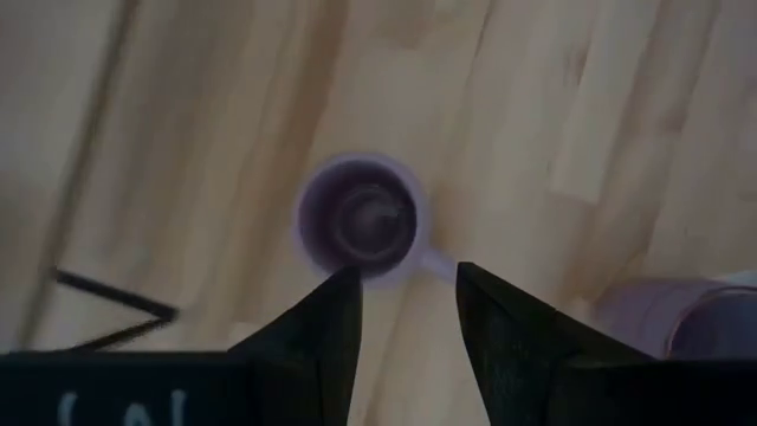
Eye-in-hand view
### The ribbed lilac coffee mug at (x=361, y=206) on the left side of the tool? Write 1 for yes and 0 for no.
1

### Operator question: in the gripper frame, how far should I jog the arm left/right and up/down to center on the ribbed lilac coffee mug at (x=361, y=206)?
left by 27 mm, down by 44 mm

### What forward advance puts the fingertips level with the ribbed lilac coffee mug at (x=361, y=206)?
202 mm

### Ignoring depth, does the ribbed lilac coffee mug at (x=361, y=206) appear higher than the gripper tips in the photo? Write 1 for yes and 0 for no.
1

